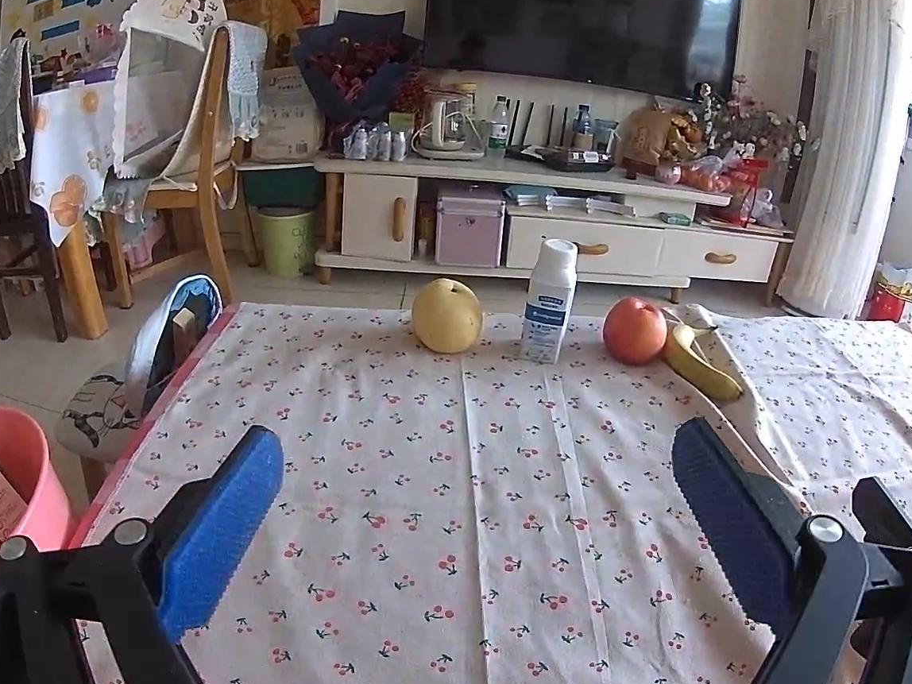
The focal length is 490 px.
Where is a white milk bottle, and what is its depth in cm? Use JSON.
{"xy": [548, 299], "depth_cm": 51.8}
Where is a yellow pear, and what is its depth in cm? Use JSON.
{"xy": [446, 314], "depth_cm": 52.4}
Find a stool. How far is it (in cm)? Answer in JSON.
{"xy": [102, 407], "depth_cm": 61.9}
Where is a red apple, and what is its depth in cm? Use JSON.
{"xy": [634, 330], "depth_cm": 54.1}
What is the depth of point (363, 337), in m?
0.565
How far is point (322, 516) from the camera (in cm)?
32.6
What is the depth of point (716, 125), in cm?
169.2
